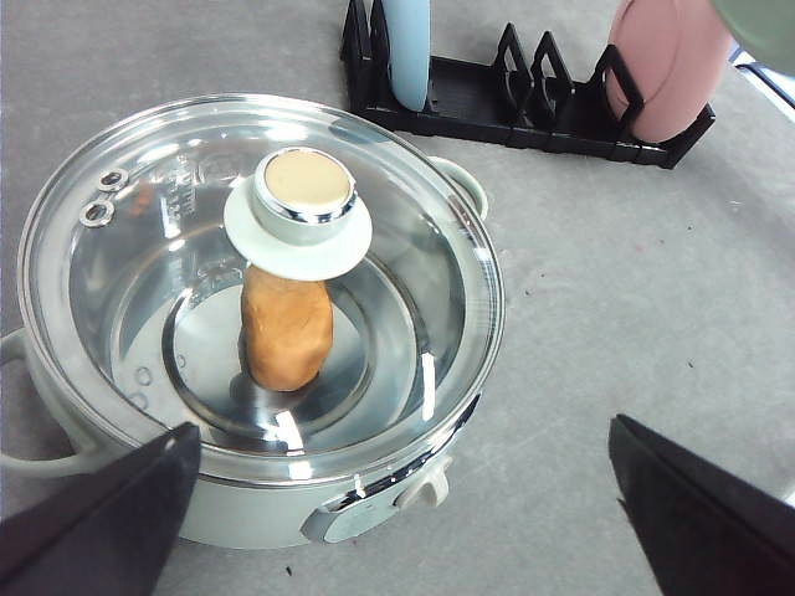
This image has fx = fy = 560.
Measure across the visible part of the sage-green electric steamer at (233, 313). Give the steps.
True size ≈ 22.9 cm
Opposite edges: (22, 238), (476, 399)
Size in the image = √((476 - 22)² + (399 - 238)²) = 482 px
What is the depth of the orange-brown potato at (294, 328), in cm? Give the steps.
True size ≈ 5.3 cm
Opposite edges: (242, 328), (333, 328)
Size in the image = 333 - 242 = 91 px
Depth = focal length × true size / size in the image = 560 × 5.3 / 91 = 32.6 cm
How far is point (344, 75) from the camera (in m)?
0.63
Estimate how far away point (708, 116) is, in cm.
63.3
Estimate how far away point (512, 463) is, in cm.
42.5
